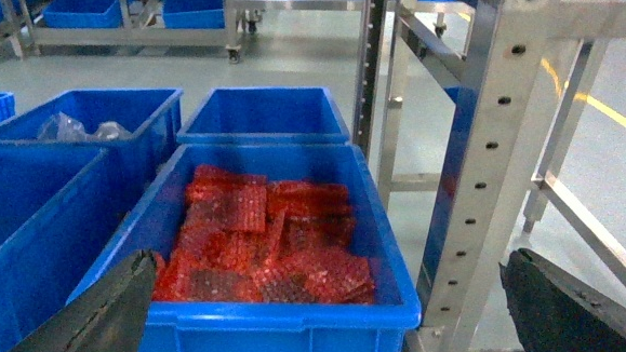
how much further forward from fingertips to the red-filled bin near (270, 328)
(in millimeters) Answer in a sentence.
Only counting the approach direction, the red-filled bin near (270, 328) is forward of the fingertip plane by 196 mm.
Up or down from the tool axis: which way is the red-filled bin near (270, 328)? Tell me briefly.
Move down.
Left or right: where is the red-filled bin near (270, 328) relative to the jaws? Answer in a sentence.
To reach the red-filled bin near (270, 328), the hand has to go left.
